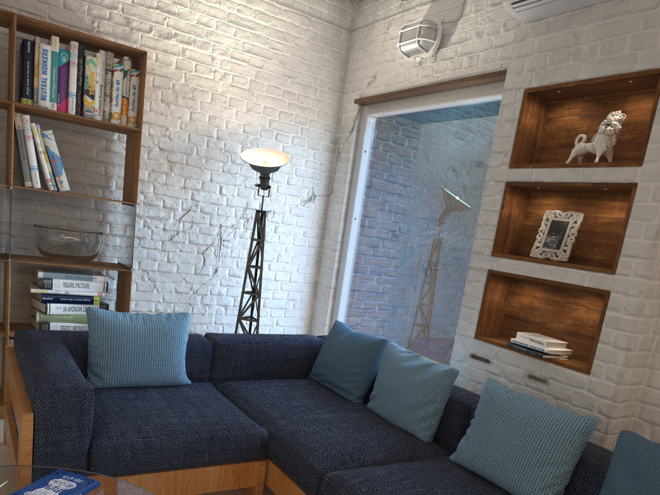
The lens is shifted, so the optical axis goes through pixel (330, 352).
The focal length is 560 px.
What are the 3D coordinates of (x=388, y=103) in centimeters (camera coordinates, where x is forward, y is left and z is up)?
(395, -41, 175)

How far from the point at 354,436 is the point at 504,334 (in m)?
1.05

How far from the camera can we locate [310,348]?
358 centimetres

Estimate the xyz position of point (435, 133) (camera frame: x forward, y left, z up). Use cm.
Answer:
(364, -68, 142)

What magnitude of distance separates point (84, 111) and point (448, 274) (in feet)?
7.64

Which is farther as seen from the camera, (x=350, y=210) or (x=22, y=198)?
(x=350, y=210)

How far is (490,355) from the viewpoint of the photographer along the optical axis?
291 centimetres

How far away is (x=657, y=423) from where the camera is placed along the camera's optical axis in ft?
7.80

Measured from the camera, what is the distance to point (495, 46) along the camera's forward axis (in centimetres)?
311

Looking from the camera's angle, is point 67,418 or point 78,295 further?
point 78,295

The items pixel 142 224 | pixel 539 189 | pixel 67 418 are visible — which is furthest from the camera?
pixel 142 224

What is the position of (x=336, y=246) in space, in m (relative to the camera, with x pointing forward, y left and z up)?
(4.42, -0.05, 0.83)

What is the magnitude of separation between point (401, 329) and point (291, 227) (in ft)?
4.12

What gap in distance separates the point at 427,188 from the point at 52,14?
2457mm

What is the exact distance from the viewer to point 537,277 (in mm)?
2668

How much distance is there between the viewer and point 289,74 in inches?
161

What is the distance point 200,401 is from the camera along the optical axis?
110 inches

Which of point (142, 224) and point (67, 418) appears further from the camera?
point (142, 224)

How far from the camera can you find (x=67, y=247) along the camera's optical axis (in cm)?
326

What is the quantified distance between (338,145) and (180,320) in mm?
2210

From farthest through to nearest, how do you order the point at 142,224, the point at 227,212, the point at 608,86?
the point at 227,212 → the point at 142,224 → the point at 608,86

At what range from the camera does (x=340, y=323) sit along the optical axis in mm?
3544

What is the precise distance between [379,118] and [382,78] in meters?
0.28
